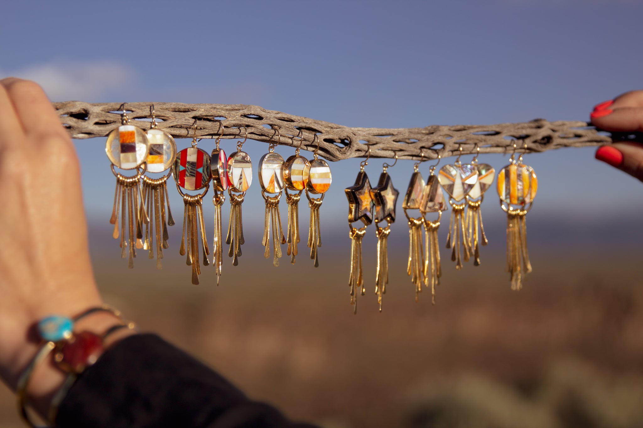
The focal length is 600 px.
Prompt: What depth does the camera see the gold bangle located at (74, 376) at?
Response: ~11.0 inches.

